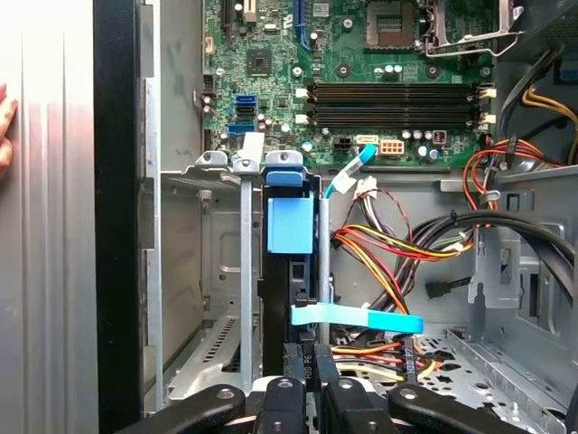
Question: The small square chip at [259, 67] width? A rough figure will do.
Answer: I'd say 2 centimeters.

Question: how far is it the small square chip at [259, 67] to the motherboard at [331, 77]
A rough figure will do.
Answer: Straight line: 6 centimeters.

